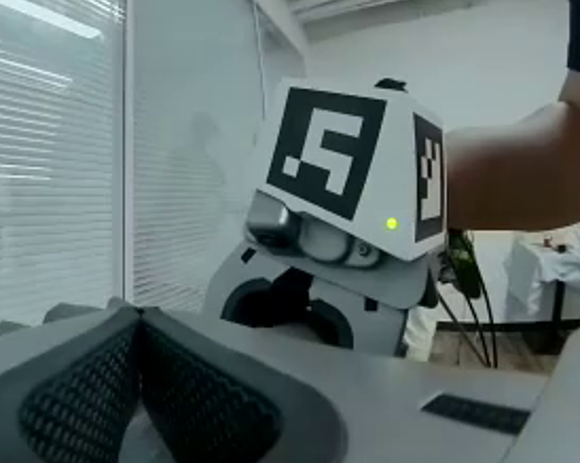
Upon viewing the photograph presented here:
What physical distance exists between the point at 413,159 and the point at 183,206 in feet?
3.29

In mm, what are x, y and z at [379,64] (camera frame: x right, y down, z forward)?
(871, -1375, 2729)

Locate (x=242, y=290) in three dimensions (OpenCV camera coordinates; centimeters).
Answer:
(-2.8, 3.8, 20.9)

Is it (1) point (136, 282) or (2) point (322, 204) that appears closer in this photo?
(2) point (322, 204)

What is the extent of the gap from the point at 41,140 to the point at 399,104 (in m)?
0.71

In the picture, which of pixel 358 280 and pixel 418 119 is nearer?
pixel 418 119

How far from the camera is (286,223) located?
0.547ft

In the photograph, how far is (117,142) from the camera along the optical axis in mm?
751

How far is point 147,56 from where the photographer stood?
32.52 inches

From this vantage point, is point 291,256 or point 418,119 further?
point 291,256

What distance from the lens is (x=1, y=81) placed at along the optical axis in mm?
409

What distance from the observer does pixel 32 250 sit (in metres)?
0.54

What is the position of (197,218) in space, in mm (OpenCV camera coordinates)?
(-323, -39, 1144)

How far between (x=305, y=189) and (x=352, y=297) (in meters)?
0.06

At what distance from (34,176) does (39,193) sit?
0.133 feet

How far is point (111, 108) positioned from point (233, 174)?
0.72 meters

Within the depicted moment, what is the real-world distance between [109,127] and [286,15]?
2.15m

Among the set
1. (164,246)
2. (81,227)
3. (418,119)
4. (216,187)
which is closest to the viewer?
(418,119)

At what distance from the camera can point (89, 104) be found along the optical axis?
646 mm

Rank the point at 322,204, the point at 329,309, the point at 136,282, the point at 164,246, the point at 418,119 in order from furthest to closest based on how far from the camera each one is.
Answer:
1. the point at 164,246
2. the point at 136,282
3. the point at 329,309
4. the point at 322,204
5. the point at 418,119

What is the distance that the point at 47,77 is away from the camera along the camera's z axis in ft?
1.69

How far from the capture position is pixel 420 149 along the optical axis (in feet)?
0.44

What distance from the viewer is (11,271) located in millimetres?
500
